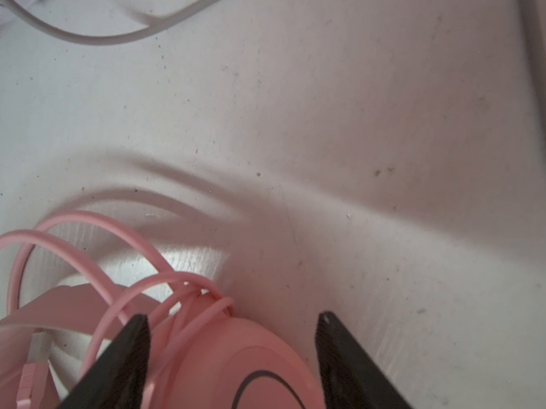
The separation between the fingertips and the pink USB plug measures 15.3cm.
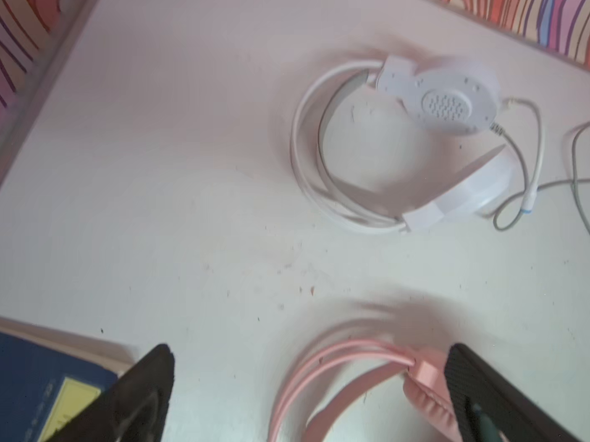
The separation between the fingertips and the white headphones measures 29.4cm.
